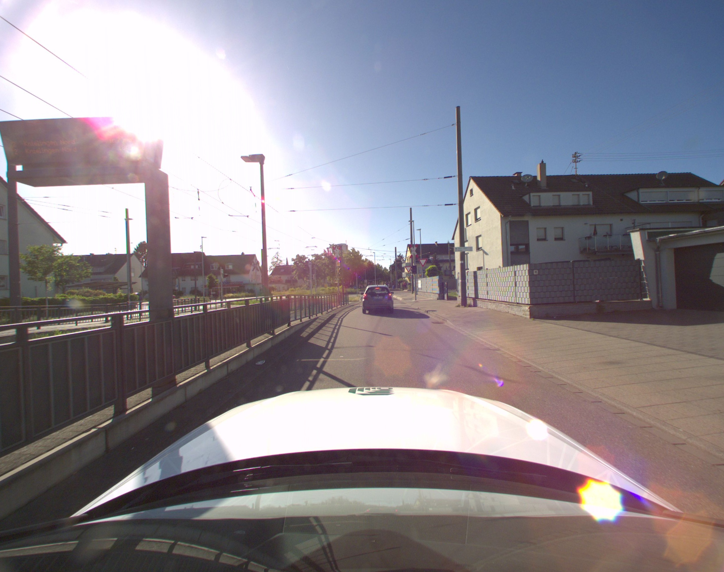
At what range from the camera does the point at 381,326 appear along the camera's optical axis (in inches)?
392

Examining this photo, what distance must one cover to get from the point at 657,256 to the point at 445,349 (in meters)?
9.44

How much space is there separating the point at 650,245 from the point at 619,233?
16.9 m

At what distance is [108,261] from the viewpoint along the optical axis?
68.1m

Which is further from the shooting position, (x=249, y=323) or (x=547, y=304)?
(x=547, y=304)

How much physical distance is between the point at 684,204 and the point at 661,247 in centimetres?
2202

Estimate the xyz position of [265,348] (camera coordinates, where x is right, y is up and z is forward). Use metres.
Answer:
(-2.27, -1.42, 6.04)

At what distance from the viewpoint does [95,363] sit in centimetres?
246

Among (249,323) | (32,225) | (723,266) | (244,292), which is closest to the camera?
(249,323)

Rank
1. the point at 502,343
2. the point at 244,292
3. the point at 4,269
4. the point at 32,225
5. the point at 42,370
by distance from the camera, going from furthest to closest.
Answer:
the point at 244,292
the point at 32,225
the point at 4,269
the point at 502,343
the point at 42,370

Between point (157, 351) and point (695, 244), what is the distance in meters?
14.2

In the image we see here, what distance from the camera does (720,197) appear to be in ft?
77.6

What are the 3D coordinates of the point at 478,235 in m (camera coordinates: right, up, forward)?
(10.56, 4.61, 25.63)

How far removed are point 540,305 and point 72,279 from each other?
80562 millimetres

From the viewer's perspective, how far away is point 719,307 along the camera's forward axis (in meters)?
8.39

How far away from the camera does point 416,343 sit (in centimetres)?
704

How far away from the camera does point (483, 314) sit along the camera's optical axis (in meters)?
11.1

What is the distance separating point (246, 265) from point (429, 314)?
2555 inches

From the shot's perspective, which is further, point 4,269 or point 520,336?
point 4,269

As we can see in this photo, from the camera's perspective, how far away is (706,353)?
14.9ft

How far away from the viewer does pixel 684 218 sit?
75.0ft

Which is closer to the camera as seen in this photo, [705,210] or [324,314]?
[324,314]

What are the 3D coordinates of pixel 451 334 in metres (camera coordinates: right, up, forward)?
(2.60, -1.52, 8.30)
